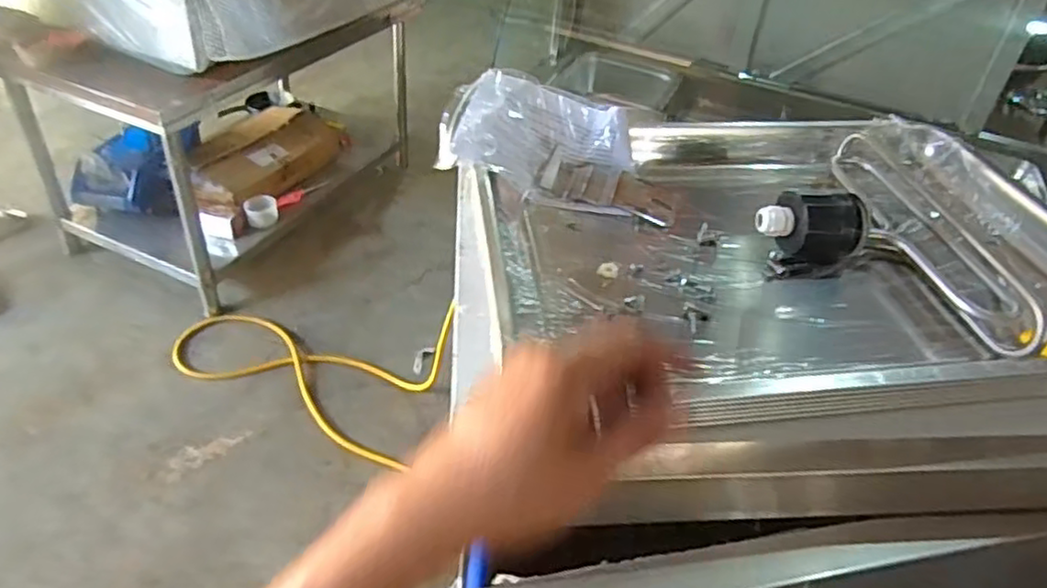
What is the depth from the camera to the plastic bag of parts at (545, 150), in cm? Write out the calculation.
Edges: (446, 111), (631, 168)
Physical size parallel to the image plane ~ 21.0 cm
Size in the image = sqrt((631 - 446)**2 + (168 - 111)**2) = 194 px
Focal length ~ 670 px
Distance from the camera = focal length * physical size / size in the image = 670 * 21.0 / 194 = 72.5 cm
